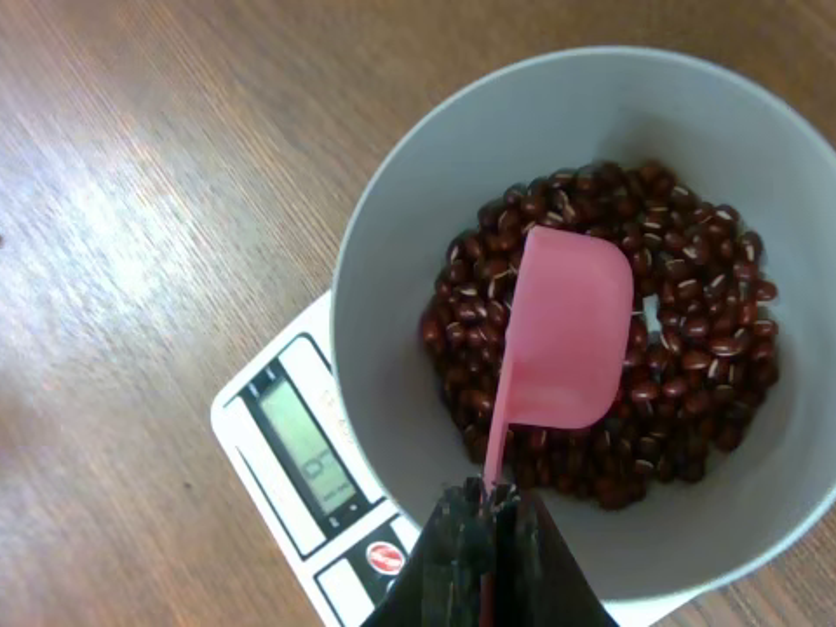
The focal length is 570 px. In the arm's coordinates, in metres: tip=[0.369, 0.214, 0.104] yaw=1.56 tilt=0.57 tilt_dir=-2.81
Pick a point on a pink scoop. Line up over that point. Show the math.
Pink scoop: pixel (573, 288)
Going straight down, the gripper lands at: (550, 463)
Gap right in the image ≈ 0.011 m
Gap up in the image ≈ 0.042 m
Image right, in the arm's axes = (cos(yaw), sin(yaw)) = (cos(1.56), sin(1.56)) = (0.011, 1.000)
Image up, in the arm's axes = (-sin(yaw), cos(yaw)) = (-1.000, 0.011)
Move = gap right · image right + gap up · image up = 0.011 · (0.011, 1.000) + 0.042 · (-1.000, 0.011) = (-0.042, 0.011) m
Goal = tip + move = (0.369, 0.214) + (-0.042, 0.011) = (0.327, 0.225) m
Distance to move = √((-0.042)² + 0.011²) = 0.043 m
Lined up to begin with (within 0.02 m)? 0.043 ≥ 0.02, so no
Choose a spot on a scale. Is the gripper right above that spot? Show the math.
Scale: pixel (345, 537)
Going straight down, the gripper lands at: (550, 463)
Gap right in the image ≈ -0.079 m
Gap up in the image ≈ -0.035 m
Image right, in the arm's axes = (cos(yaw), sin(yaw)) = (cos(1.56), sin(1.56)) = (0.011, 1.000)
Image up, in the arm's axes = (-sin(yaw), cos(yaw)) = (-1.000, 0.011)
Move = gap right · image right + gap up · image up = -0.079 · (0.011, 1.000) + (-0.035) · (-1.000, 0.011) = (0.034, -0.079) m
Goal = tip + move = (0.369, 0.214) + (0.034, -0.079) = (0.403, 0.135) m
Distance to move = √(0.034² + (-0.079)²) = 0.086 m
Lined up (within 0.02 m)? 0.086 ≥ 0.02, so no
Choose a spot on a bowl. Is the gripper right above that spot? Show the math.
Bowl: pixel (624, 105)
Going straight down, the gripper lands at: (550, 463)
Gap right in the image ≈ 0.021 m
Gap up in the image ≈ 0.090 m
Image right, in the arm's axes = (cos(yaw), sin(yaw)) = (cos(1.56), sin(1.56)) = (0.011, 1.000)
Image up, in the arm's axes = (-sin(yaw), cos(yaw)) = (-1.000, 0.011)
Move = gap right · image right + gap up · image up = 0.021 · (0.011, 1.000) + 0.090 · (-1.000, 0.011) = (-0.090, 0.022) m
Goal = tip + move = (0.369, 0.214) + (-0.090, 0.022) = (0.279, 0.236) m
Distance to move = √((-0.090)² + 0.022²) = 0.093 m
Lined up (within 0.02 m)? 0.093 ≥ 0.02, so no
